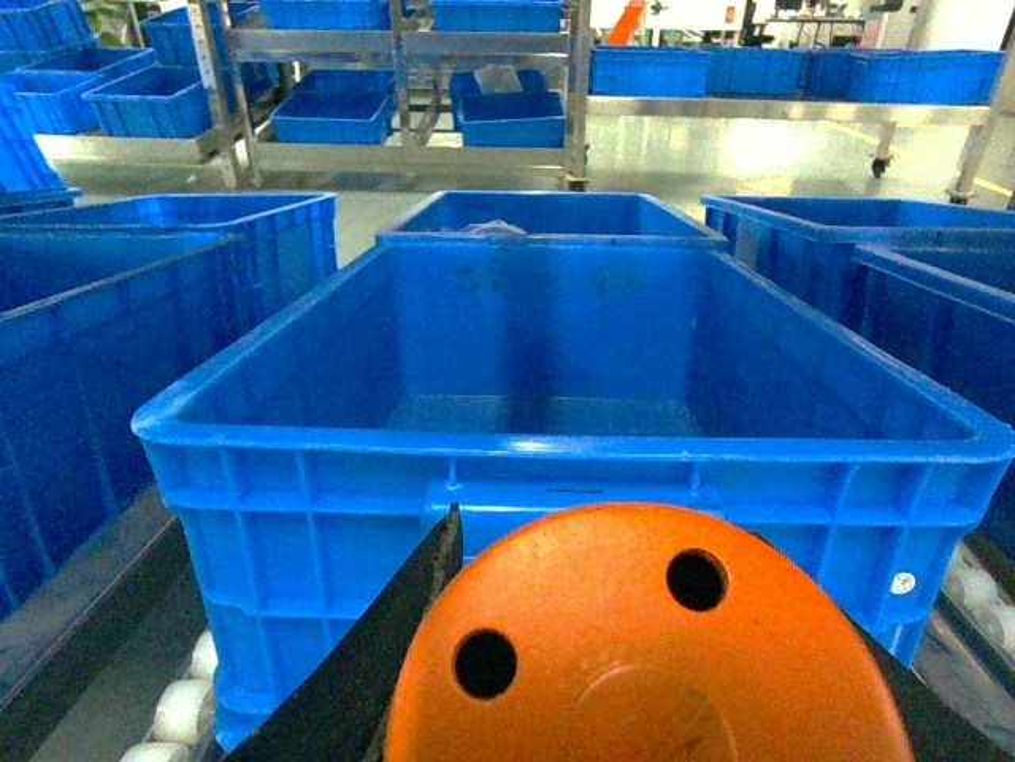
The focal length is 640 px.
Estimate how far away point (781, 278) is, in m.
0.740
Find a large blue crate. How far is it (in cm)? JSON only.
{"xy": [505, 380], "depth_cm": 64.5}
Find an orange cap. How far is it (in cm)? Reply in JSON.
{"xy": [622, 631], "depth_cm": 6.3}
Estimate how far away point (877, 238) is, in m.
0.628
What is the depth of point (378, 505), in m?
0.223
